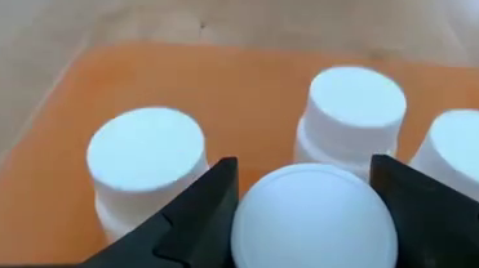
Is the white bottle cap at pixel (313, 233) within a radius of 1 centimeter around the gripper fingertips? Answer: no
